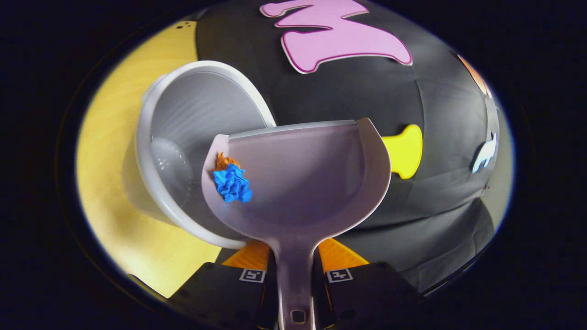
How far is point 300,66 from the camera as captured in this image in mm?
244

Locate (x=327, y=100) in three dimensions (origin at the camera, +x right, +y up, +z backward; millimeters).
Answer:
(70, 165, -279)

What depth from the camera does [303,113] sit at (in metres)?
0.312

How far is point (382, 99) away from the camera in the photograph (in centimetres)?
24.5

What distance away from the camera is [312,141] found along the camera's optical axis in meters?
0.171

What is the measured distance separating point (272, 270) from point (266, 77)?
0.380 meters

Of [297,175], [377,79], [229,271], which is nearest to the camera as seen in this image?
[229,271]

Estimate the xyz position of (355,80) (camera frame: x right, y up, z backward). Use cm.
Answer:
(12.6, 20.8, -23.5)

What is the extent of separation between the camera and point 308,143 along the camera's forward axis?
171mm

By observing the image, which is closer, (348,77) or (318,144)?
(318,144)

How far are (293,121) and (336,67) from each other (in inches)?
6.95

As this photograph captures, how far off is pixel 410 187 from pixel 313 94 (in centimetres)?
40.1

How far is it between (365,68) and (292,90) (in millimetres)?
173

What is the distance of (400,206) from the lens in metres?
0.385

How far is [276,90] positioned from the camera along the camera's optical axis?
0.957 ft

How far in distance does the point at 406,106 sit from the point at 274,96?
31.4 cm

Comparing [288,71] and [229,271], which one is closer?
[229,271]

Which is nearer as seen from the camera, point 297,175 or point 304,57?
point 297,175

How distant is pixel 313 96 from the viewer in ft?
0.918

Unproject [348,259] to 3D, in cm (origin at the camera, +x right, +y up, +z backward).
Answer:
(3.8, -7.3, -8.0)

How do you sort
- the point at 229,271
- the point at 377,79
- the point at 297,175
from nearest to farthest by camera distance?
the point at 229,271, the point at 297,175, the point at 377,79

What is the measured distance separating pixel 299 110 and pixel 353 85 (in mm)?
139

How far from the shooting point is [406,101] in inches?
9.02
